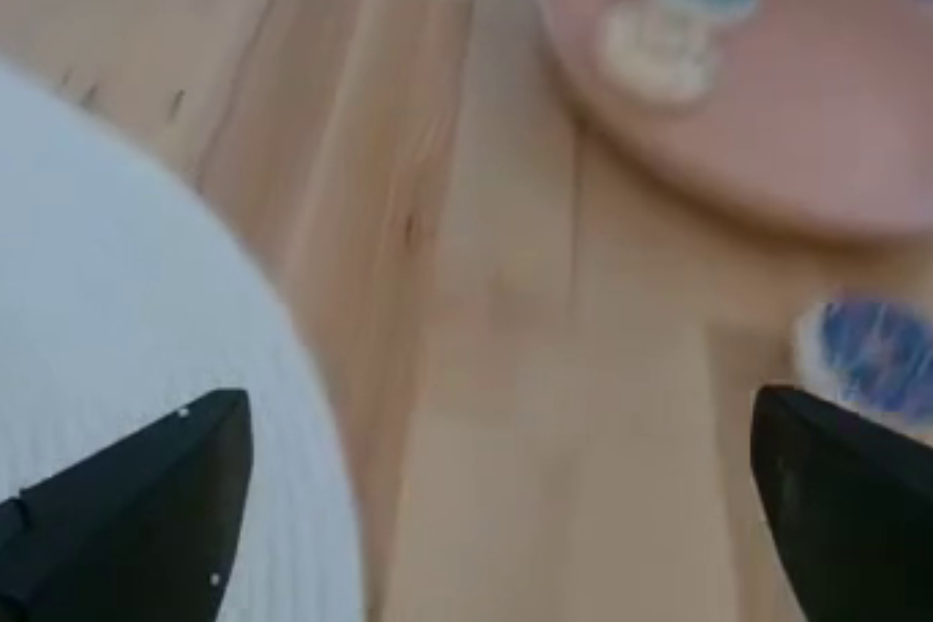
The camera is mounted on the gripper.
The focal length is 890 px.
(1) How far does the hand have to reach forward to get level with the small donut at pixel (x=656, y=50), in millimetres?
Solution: 240 mm
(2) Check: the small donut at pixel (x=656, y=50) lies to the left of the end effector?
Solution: no
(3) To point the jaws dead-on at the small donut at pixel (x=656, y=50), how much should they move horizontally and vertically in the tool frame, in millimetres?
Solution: 73 mm right, then 23 mm up
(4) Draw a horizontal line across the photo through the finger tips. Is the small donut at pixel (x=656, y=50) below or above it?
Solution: above
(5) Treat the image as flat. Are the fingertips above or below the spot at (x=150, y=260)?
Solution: below
